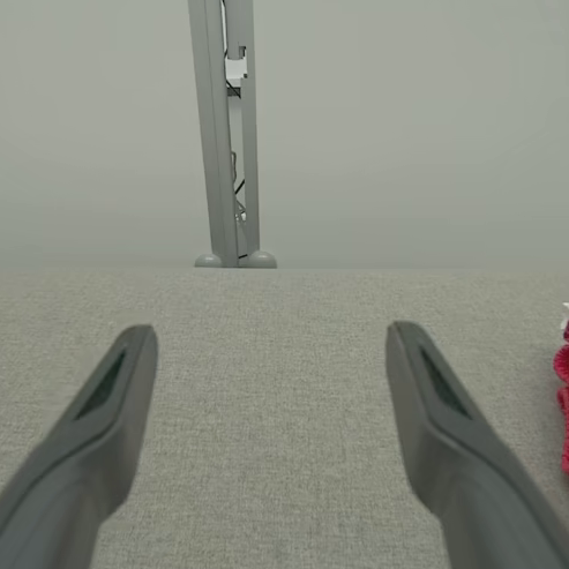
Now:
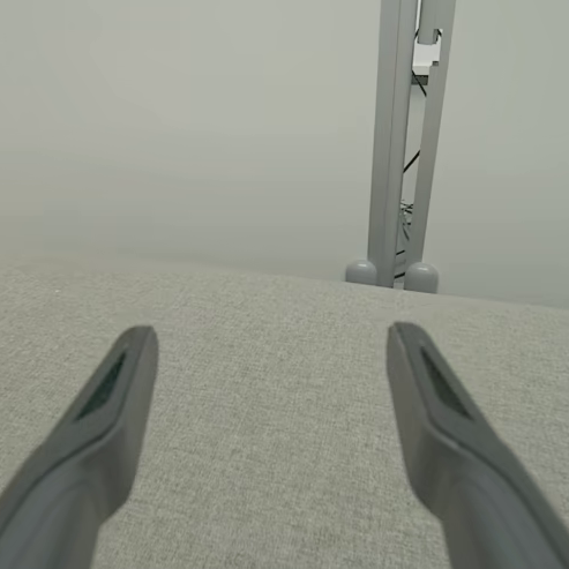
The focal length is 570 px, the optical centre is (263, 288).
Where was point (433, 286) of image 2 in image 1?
[274, 268]
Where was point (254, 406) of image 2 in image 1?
[88, 364]
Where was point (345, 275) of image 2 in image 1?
[197, 266]
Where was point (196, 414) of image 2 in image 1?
[38, 376]
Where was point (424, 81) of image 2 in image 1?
[238, 92]
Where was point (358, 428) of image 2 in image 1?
[173, 367]
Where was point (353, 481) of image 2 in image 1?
[166, 403]
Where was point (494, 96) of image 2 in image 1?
[299, 101]
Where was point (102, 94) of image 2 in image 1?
out of view
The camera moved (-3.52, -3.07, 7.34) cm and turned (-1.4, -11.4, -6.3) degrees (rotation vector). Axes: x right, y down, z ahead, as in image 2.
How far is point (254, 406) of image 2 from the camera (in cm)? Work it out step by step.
Match in image 1: (88, 364)
Lens distortion: small
Without the rotation = (88, 364) rotated by (1.4, 11.4, 6.3) degrees = (200, 334)
Disparity in y = 334 − 406 = -72 px
Pixels from centre = 334 − 288 = 46 px
Depth = (focal length × move down − pixels from centre × move ahead) / disparity = (570 × (-3.07) − 46 × 7.34) / (-72) = (-1749.9 − 337.64) / (-72) = -2087.54 / (-72) = 29.0 cm
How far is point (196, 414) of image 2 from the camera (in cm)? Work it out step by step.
Match in image 1: (38, 376)
Lens distortion: small
Without the rotation = (38, 376) rotated by (1.4, 11.4, 6.3) degrees = (154, 340)
Disparity in y = 340 − 414 = -74 px
Pixels from centre = 340 − 288 = 52 px
Depth = (focal length × move down − pixels from centre × move ahead) / disparity = (570 × (-3.07) − 52 × 7.34) / (-74) = (-1749.9 − 381.68) / (-74) = -2131.58 / (-74) = 28.8 cm
